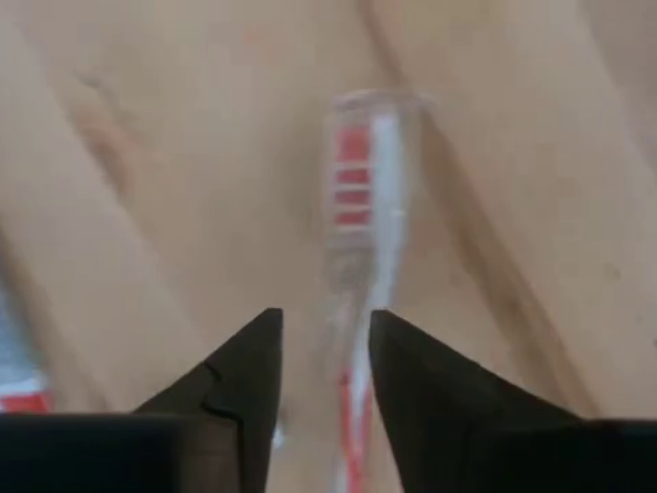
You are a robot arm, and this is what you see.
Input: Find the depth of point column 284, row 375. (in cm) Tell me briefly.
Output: The camera is separated from point column 284, row 375 by 14 cm.
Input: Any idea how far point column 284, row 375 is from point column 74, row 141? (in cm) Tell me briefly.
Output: Measured in 3D, the distance from point column 284, row 375 to point column 74, row 141 is 10 cm.
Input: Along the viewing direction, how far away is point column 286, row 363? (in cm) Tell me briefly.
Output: Measured from the camera, point column 286, row 363 is 14 cm away.
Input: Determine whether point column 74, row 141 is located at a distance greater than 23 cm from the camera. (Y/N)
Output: N.
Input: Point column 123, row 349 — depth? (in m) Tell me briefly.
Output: The camera is separated from point column 123, row 349 by 0.14 m.
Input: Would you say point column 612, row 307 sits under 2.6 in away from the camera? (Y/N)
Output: N.
